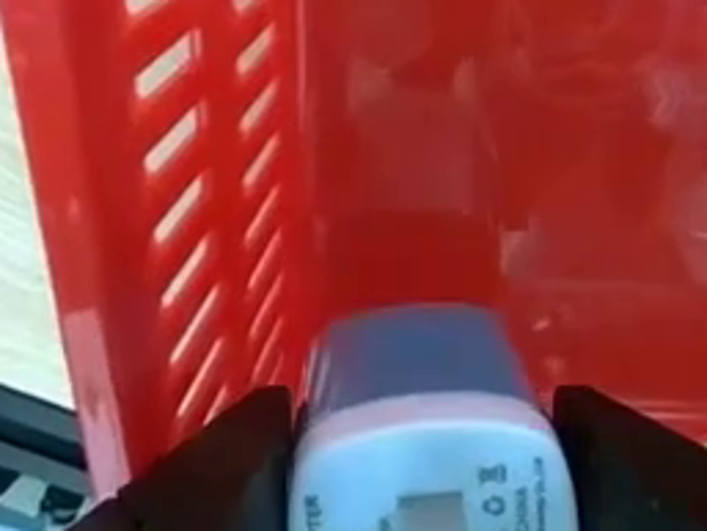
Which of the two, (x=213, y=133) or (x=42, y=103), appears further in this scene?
(x=213, y=133)

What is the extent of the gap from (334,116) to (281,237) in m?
0.019

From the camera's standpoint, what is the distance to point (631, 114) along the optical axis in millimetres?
128

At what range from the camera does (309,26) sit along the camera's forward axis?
121mm

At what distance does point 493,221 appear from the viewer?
0.454ft

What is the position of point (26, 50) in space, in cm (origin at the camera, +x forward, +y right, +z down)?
(6.8, -2.5, -1.6)

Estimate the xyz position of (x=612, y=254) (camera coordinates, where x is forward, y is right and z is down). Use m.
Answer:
(0.142, 0.041, -0.002)

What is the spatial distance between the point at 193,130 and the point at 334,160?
0.132 ft

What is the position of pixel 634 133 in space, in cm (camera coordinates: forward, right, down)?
(13.0, 4.0, -1.9)

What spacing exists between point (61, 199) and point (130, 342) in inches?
0.74

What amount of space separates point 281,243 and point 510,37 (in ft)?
0.139

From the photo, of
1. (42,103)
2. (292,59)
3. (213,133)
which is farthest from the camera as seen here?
(292,59)

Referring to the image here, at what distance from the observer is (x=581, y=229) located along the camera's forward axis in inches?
5.48

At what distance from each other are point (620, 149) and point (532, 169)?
0.013 m

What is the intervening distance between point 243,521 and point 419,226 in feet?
0.235

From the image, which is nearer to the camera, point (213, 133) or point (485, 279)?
point (213, 133)

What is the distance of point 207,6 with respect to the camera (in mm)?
92

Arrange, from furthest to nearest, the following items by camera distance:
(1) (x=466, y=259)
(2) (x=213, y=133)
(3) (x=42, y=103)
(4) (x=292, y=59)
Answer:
(1) (x=466, y=259), (4) (x=292, y=59), (2) (x=213, y=133), (3) (x=42, y=103)

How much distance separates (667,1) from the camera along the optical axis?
0.119m

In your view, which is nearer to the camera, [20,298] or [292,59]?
[292,59]

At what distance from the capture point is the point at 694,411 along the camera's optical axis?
0.156m

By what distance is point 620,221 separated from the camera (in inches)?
5.45

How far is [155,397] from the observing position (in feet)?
0.315
